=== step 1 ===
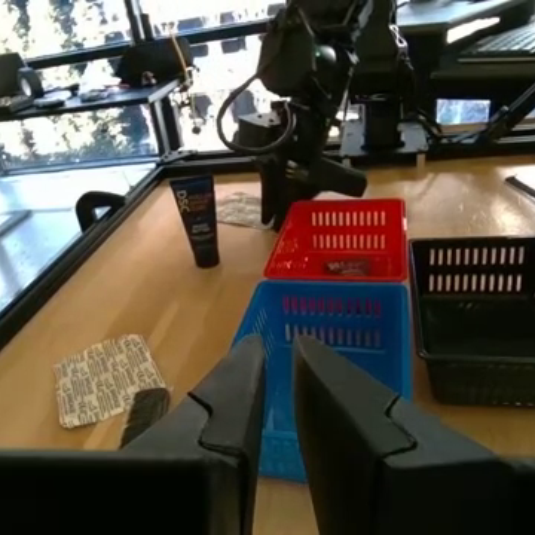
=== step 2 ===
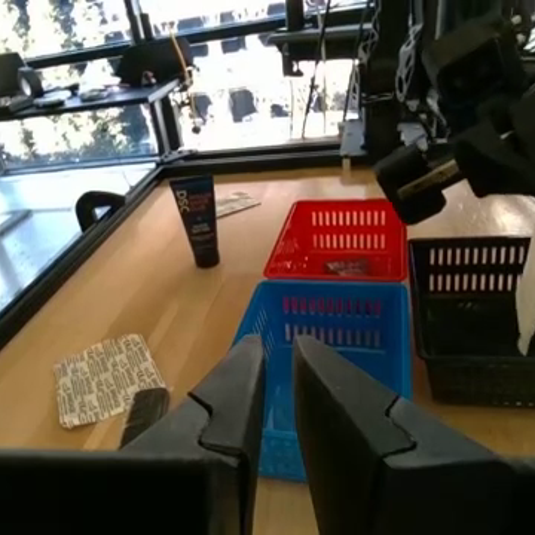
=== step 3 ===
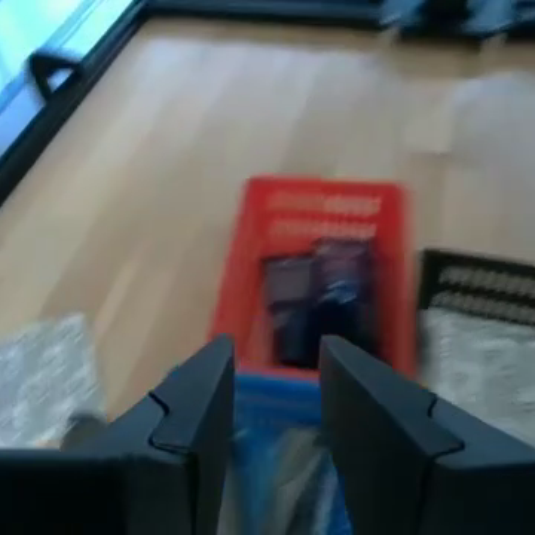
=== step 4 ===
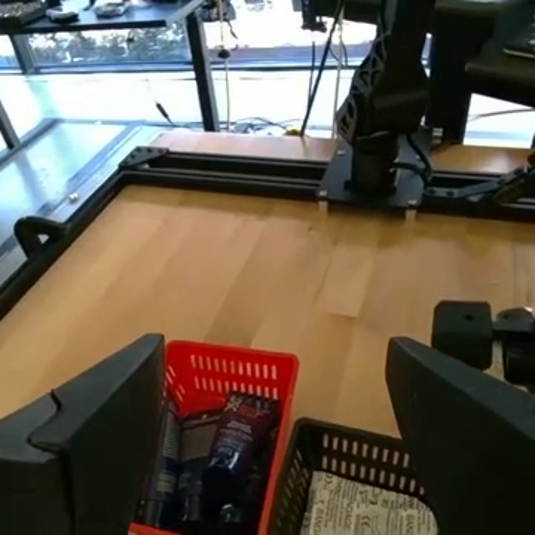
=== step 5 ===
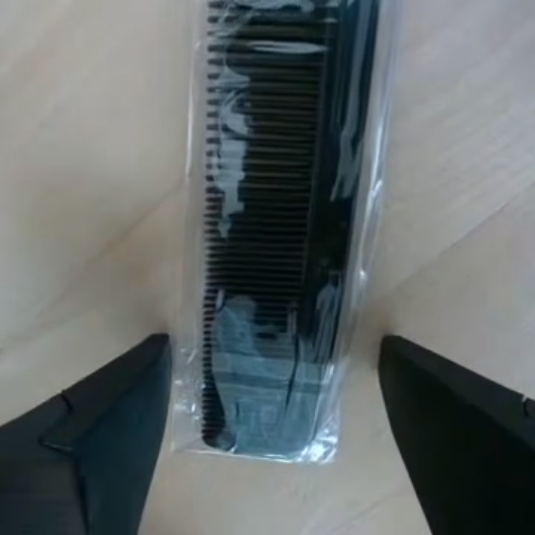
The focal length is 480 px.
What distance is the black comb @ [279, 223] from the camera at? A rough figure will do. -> 9 cm.
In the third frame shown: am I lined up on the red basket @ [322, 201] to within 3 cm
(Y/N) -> N.
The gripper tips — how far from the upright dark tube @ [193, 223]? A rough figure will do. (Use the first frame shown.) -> 42 cm.
